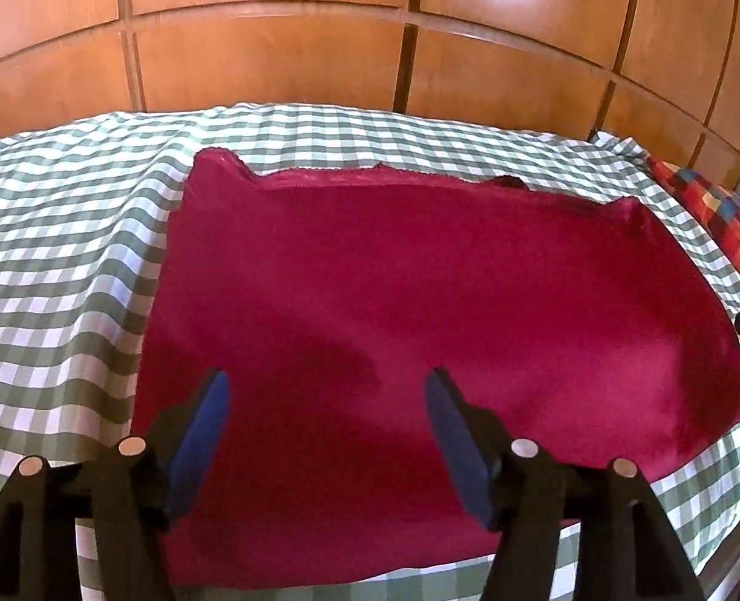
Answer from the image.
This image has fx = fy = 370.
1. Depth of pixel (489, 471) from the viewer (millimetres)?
75
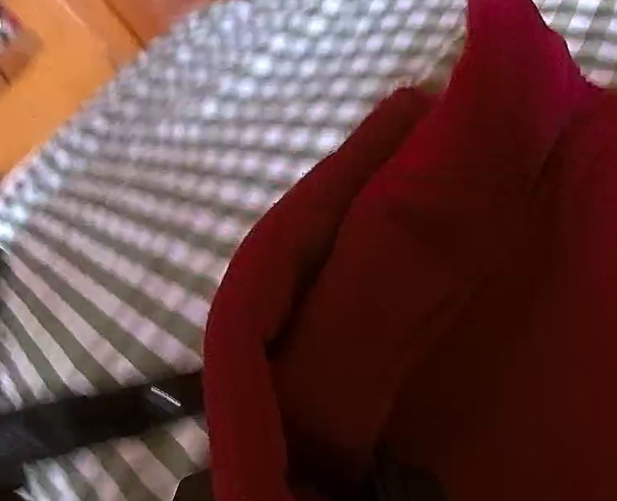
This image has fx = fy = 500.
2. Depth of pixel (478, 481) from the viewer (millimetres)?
113
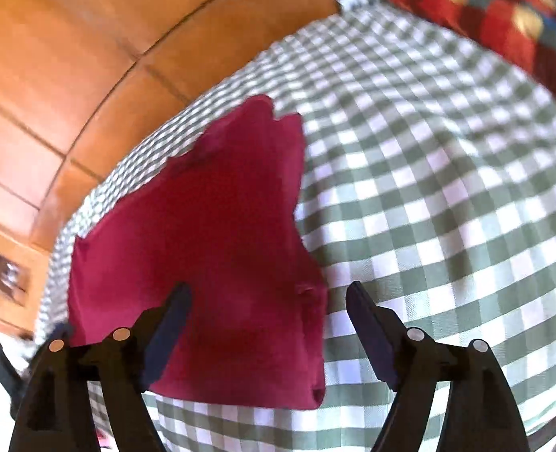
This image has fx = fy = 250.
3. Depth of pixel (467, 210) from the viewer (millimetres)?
106
